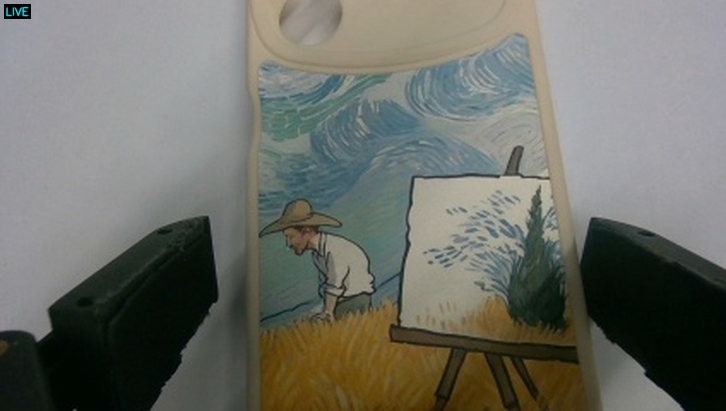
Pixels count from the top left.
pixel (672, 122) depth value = 0.105 metres
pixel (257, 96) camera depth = 0.109 metres
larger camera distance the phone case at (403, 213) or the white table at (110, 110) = the white table
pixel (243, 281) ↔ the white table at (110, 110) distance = 0.074 metres
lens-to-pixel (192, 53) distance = 0.123 metres
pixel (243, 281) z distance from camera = 0.108 metres
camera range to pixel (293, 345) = 0.094 metres
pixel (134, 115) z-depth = 0.121 metres
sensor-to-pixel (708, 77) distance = 0.106 metres
